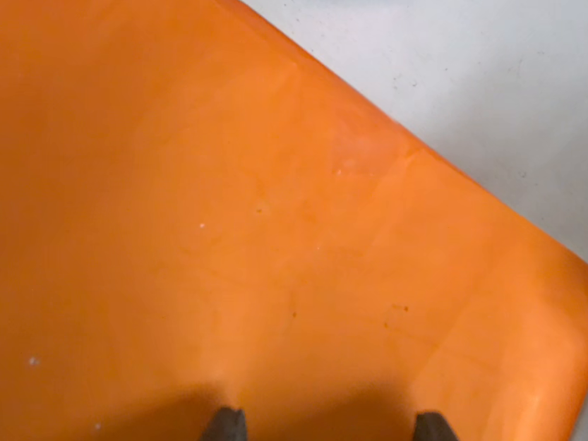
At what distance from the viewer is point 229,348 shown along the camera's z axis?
0.335ft

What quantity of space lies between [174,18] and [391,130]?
0.06m

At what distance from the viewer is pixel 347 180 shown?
112 millimetres

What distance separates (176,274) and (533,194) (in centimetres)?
16.8

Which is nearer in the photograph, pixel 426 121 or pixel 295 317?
pixel 295 317

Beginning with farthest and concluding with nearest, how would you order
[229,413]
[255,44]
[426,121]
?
1. [426,121]
2. [255,44]
3. [229,413]

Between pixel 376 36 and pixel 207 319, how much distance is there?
174 mm

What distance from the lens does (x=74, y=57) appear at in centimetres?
11.7

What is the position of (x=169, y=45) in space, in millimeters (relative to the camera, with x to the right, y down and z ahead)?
(-31, -41, 118)

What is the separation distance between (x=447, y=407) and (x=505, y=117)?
0.520 ft

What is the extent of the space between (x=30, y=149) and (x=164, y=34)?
40mm

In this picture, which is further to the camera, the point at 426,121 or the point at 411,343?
the point at 426,121

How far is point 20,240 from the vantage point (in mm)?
107

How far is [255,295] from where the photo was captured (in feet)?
0.34

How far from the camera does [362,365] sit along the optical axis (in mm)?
102

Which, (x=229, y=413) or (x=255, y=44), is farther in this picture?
(x=255, y=44)

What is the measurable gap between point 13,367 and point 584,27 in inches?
11.07

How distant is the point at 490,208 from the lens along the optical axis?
0.11 meters

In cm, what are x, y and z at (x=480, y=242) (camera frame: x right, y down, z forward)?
(4.5, 0.5, 11.0)

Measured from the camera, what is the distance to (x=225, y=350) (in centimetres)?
10.2

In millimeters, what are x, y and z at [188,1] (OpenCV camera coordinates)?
(-27, -53, 120)

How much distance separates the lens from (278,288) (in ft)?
0.35

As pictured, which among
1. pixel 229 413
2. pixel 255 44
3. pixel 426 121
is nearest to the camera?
pixel 229 413
